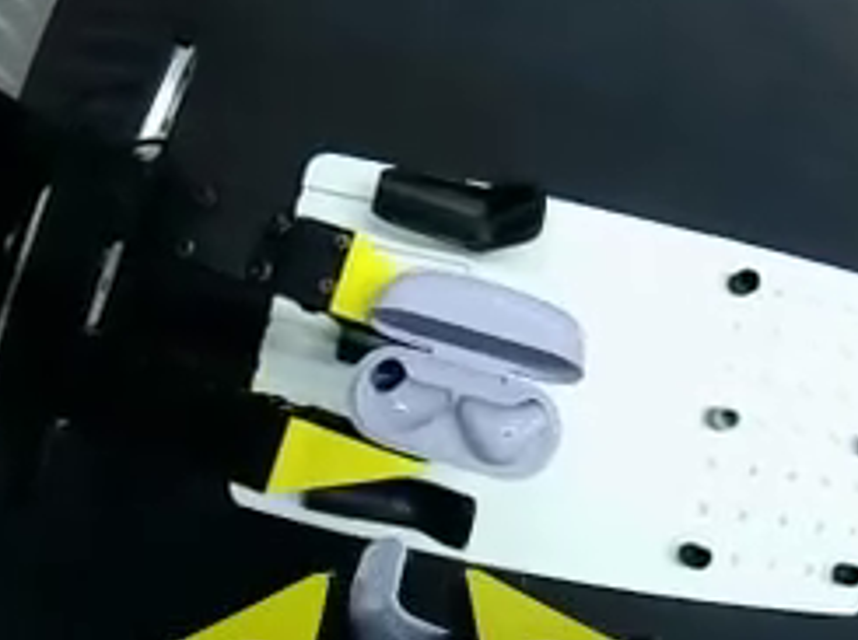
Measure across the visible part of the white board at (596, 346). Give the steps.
Physical span ≈ 15.7 cm
Edge pixels: (549, 576), (624, 217)
Apparent span = √((624 − 549)² + (576 − 217)²) = 367 px
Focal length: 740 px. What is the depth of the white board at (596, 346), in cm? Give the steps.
Depth = focal length × physical span ÷ apparent span = 740 × 15.7 ÷ 367 = 31.7 cm
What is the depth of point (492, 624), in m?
0.098
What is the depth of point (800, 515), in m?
0.293
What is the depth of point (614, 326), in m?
0.307
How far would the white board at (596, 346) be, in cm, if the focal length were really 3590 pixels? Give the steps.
Depth = focal length × physical span ÷ apparent span = 3590 × 15.7 ÷ 367 = 153.6 cm
